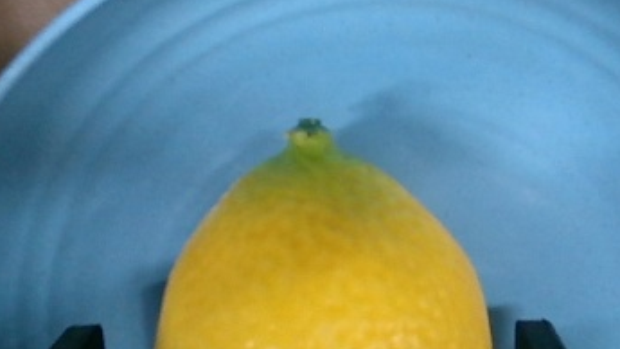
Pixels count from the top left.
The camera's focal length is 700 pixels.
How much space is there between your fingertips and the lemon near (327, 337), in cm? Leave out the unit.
6.8
